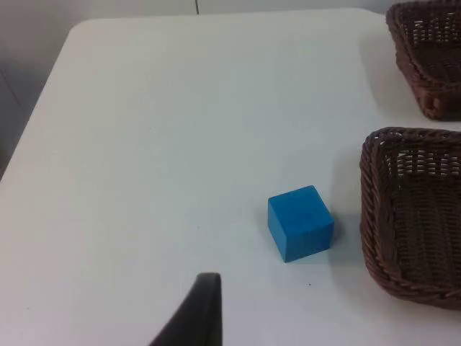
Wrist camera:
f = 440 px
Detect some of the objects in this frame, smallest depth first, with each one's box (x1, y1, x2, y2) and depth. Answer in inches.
- blue cube: [268, 186, 334, 262]; 16.1 in
- brown wicker basket: [360, 128, 461, 309]; 18.8 in
- brown wicker basket: [386, 0, 461, 120]; 24.3 in

